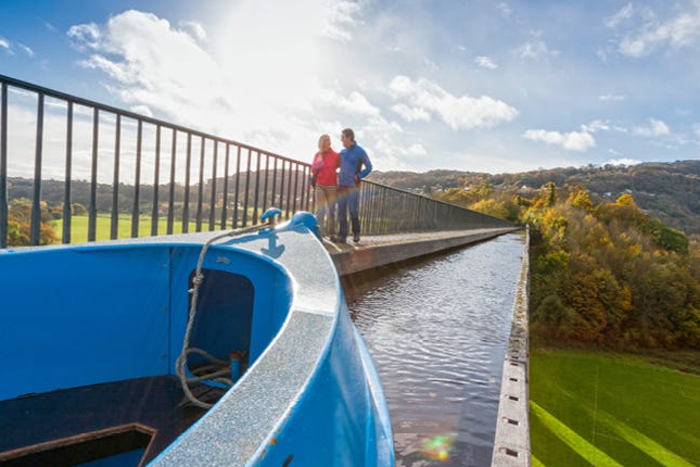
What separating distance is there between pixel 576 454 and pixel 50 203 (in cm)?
3387

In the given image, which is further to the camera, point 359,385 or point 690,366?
point 690,366

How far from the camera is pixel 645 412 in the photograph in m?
33.1

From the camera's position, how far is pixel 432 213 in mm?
14396

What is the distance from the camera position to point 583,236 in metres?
55.5

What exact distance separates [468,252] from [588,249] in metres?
53.5

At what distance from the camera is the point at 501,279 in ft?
14.4

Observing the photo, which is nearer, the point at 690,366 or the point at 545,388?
the point at 545,388

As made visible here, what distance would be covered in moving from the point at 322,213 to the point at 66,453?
5516 mm

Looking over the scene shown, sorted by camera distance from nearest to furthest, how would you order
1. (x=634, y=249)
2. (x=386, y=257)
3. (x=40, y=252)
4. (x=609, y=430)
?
1. (x=40, y=252)
2. (x=386, y=257)
3. (x=609, y=430)
4. (x=634, y=249)

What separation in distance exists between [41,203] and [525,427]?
12.8 feet

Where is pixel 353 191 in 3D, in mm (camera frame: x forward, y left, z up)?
(6408, -49, 623)

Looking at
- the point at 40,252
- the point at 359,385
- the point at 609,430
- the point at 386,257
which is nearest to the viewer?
the point at 359,385

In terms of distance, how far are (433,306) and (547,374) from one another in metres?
44.5

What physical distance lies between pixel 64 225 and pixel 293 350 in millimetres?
3579

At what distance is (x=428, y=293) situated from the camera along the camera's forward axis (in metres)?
3.11

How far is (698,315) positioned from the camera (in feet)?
170

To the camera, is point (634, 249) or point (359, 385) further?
point (634, 249)

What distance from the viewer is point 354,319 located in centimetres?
220

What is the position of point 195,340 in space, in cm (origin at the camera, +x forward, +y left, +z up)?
(201, 74, -52)

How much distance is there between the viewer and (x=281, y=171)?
6.46 meters

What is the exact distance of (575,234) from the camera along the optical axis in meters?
53.4

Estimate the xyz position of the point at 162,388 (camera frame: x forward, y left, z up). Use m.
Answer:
(1.85, 0.84, -0.69)
